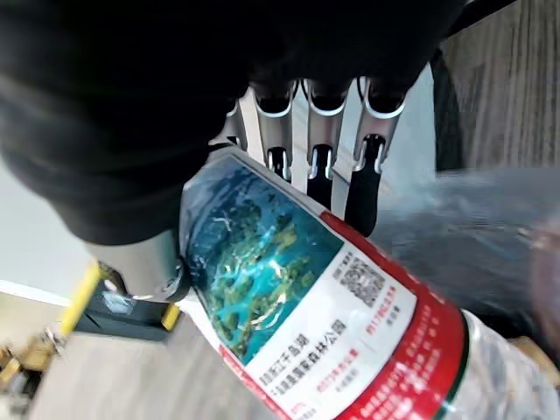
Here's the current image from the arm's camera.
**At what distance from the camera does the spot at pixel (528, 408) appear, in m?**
0.063 metres or so.

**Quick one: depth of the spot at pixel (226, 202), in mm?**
83 millimetres from the camera.

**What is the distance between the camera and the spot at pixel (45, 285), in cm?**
Looks like 117.6 centimetres.

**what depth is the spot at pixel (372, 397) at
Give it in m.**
About 0.065 metres from the camera.

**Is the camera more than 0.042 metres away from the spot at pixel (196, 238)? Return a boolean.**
true

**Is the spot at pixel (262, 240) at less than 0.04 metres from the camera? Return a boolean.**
false

